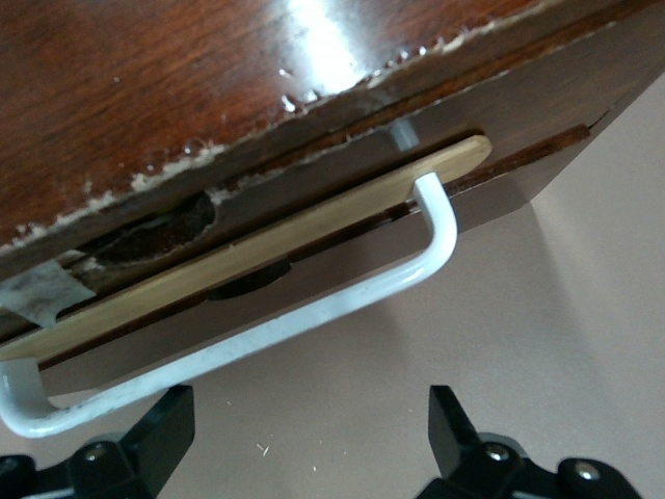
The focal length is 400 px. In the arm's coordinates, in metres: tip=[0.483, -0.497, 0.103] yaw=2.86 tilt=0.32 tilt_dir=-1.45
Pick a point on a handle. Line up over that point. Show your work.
Handle: at (313, 323)
Spot straight below the gripper: (342, 379)
Gap right in the image ≈ 0.009 m (measured parallel to the ground, though from here the point appears left of the landing spot)
Gap up in the image ≈ 0.031 m
Image right, in the arm's axes = (cos(yaw), sin(yaw)) = (cos(2.86), sin(2.86)) = (-0.961, 0.278)
Image up, in the arm's axes = (-sin(yaw), cos(yaw)) = (-0.278, -0.961)
Move = gap right × image right + gap up × image up = 0.009 × (-0.961, 0.278) + 0.031 × (-0.278, -0.961) = (-0.017, -0.027) m
New position = tip + move = (0.483, -0.497) + (-0.017, -0.027) = (0.466, -0.524) m
Length of the move = √((-0.017)² + (-0.027)²) = 0.032 m
Lined up to begin with (within 0.02 m)? 0.032 ≥ 0.02, so no
